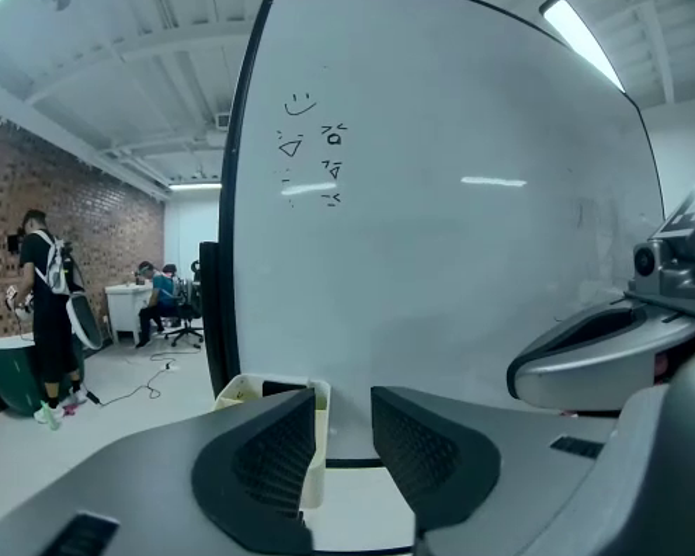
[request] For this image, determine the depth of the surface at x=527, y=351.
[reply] 10.1 cm
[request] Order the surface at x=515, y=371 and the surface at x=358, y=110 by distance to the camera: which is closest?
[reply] the surface at x=515, y=371
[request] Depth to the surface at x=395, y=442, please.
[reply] 7.6 cm
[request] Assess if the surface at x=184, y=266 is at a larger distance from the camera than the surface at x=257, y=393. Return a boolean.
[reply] true
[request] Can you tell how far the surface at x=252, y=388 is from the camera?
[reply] 22.7 cm
